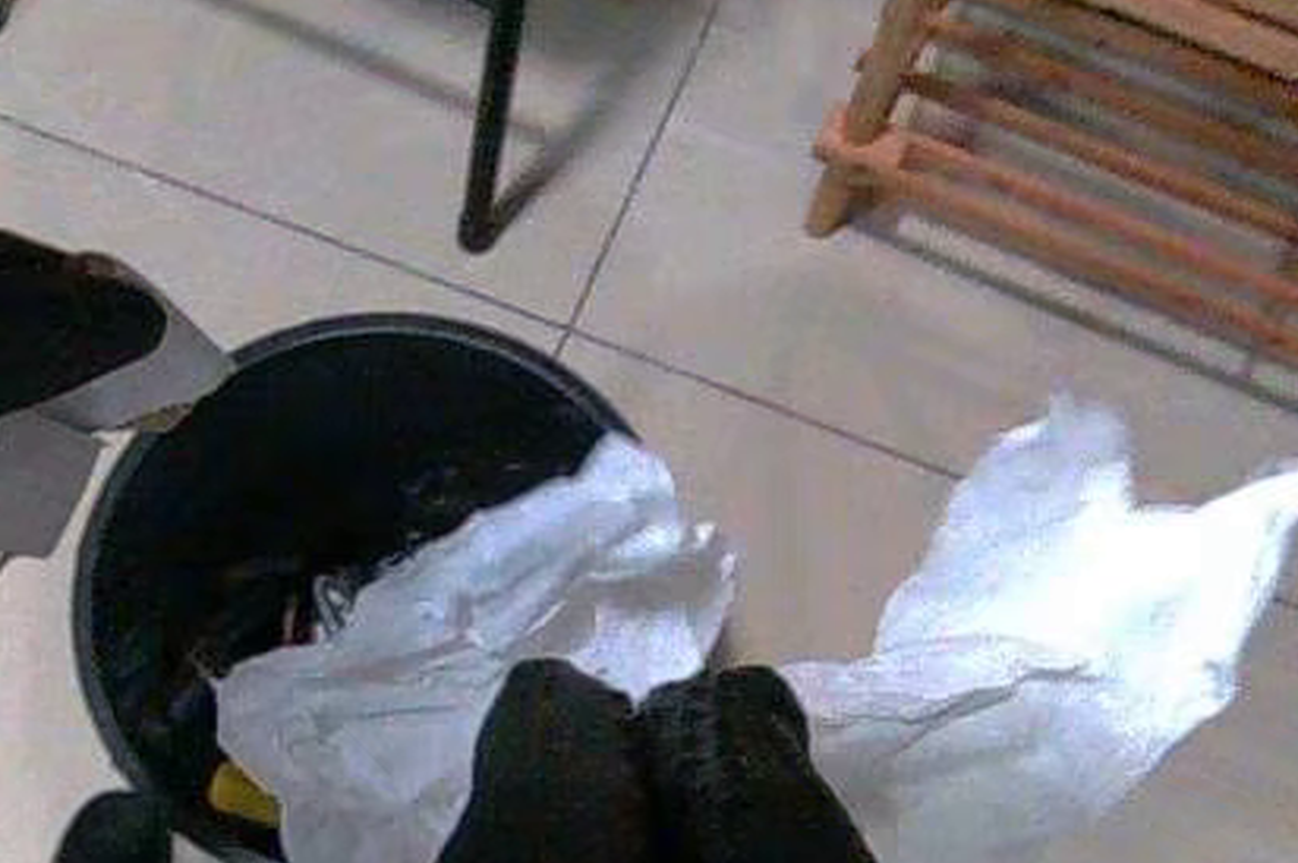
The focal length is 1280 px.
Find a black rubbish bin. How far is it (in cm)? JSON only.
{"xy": [360, 436], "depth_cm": 61.5}
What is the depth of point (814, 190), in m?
0.795
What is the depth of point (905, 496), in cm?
77.8
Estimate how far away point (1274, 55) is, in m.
0.556
